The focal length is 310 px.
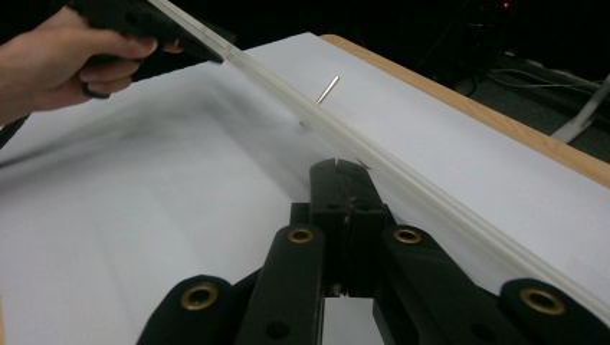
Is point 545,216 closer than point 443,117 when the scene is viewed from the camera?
Yes

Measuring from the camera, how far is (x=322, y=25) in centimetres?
147.0

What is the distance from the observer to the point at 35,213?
11.31 inches

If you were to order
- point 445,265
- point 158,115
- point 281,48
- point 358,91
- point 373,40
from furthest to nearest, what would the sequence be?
point 373,40, point 281,48, point 358,91, point 158,115, point 445,265

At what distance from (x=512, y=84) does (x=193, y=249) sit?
79.30 inches

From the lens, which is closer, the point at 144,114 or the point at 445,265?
the point at 445,265

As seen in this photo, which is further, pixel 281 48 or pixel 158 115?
pixel 281 48

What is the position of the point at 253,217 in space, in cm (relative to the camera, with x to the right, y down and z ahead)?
(-4.6, 4.1, 28.7)

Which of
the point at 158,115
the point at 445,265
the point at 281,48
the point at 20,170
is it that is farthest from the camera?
the point at 281,48

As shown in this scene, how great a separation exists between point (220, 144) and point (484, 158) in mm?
299

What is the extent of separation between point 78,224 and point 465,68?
184.8cm

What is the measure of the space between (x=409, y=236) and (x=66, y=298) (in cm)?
26.9

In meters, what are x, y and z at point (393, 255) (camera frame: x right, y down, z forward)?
(0.020, 0.018, 0.068)

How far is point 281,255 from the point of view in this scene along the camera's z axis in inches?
2.66

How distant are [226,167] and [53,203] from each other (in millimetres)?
164

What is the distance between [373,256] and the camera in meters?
0.082

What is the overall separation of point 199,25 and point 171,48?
32 millimetres

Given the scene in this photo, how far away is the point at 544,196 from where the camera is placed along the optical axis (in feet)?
1.025

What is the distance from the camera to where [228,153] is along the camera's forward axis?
34.8 cm

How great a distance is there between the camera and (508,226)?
0.287 meters

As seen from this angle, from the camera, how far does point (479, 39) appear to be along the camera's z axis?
1.566 metres

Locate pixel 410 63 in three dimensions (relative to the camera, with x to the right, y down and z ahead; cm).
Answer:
(53.4, -54.6, 155.3)

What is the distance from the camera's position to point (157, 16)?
9.83 inches
